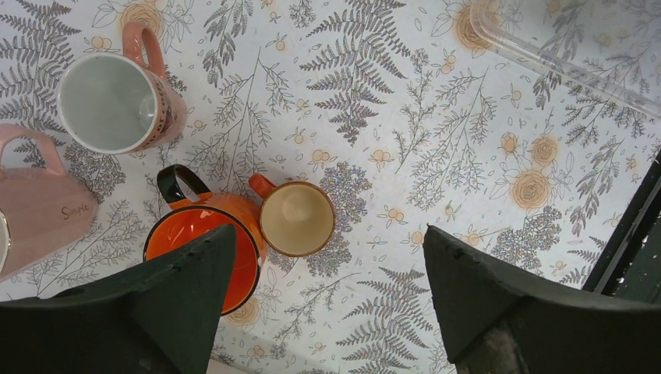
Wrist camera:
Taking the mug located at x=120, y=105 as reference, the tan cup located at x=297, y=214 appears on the right side in the photo.
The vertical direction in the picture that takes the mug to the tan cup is down.
